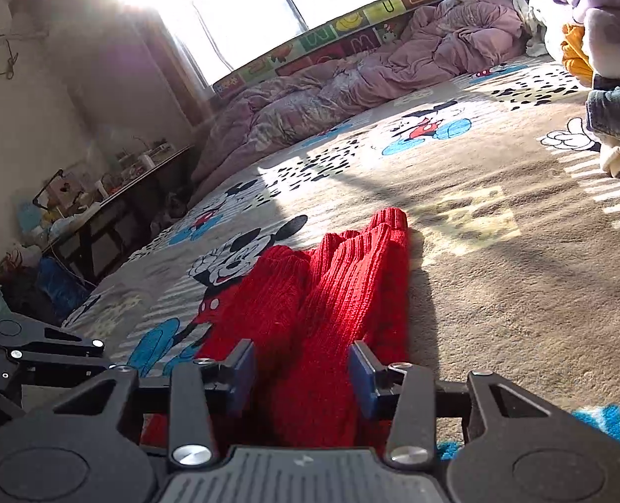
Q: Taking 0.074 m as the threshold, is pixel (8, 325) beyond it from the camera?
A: Yes
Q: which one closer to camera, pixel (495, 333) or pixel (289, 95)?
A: Pixel (495, 333)
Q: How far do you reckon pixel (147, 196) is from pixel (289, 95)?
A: 1.20 m
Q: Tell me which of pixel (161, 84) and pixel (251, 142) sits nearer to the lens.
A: Pixel (251, 142)
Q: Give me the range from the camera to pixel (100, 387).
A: 0.08 m
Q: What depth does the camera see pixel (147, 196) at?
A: 2.19 m
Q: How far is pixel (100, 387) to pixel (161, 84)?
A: 2.20 m
